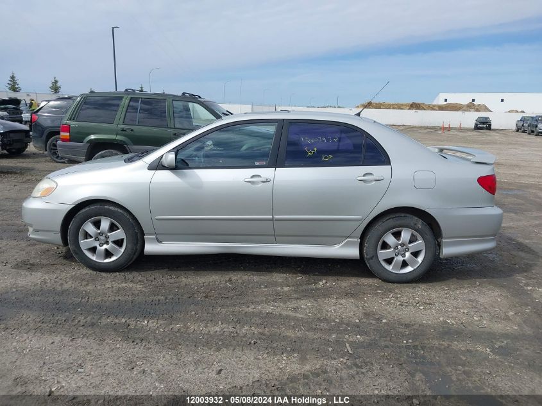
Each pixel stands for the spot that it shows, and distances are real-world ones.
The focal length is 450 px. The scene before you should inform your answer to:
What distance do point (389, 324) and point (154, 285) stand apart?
226 centimetres

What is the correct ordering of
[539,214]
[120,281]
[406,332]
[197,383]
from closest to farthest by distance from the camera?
1. [197,383]
2. [406,332]
3. [120,281]
4. [539,214]

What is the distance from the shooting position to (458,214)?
14.9 ft

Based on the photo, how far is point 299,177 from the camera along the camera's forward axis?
449 centimetres

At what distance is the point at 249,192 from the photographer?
14.8ft

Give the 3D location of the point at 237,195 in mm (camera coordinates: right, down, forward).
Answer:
(-341, -77, 4516)

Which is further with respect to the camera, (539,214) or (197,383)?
(539,214)

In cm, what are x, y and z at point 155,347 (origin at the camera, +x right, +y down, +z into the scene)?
(-86, 108, 336)

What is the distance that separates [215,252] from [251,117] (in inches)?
58.1

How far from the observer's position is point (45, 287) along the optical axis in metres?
4.36

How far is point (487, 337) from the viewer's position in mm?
3631

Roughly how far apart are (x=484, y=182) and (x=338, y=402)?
2.88 m

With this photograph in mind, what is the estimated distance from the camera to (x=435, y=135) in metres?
36.5

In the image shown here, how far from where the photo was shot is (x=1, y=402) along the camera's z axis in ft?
8.85

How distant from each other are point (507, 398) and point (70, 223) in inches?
166

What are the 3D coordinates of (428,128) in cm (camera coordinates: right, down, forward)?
(1701, -805, 4872)

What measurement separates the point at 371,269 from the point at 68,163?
35.2ft

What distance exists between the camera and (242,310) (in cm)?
397

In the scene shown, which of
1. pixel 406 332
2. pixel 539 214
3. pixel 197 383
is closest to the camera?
pixel 197 383

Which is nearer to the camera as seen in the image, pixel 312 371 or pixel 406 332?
pixel 312 371

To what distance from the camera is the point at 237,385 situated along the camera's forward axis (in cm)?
294

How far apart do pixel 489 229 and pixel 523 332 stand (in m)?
1.21

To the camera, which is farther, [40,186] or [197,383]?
[40,186]
